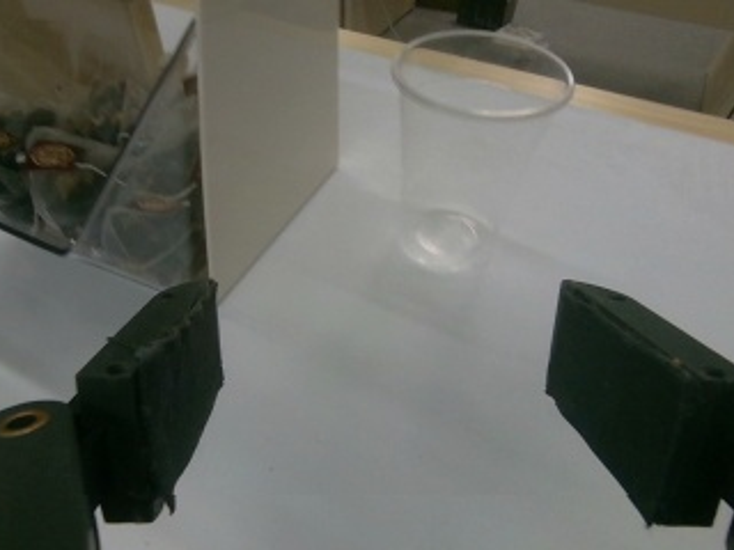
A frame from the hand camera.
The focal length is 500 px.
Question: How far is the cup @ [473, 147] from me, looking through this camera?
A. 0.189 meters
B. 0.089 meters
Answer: A

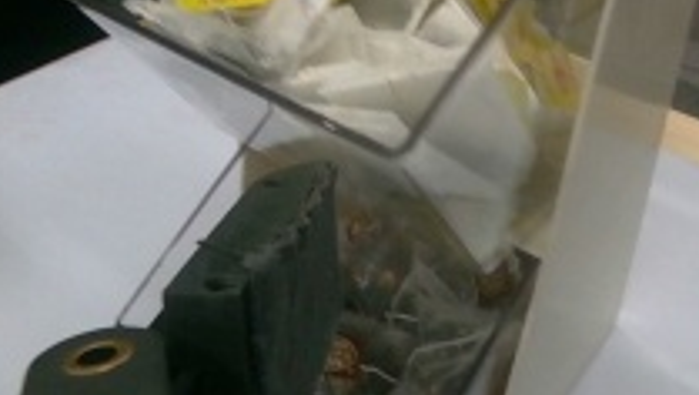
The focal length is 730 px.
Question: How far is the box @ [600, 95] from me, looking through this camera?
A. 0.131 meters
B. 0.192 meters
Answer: B

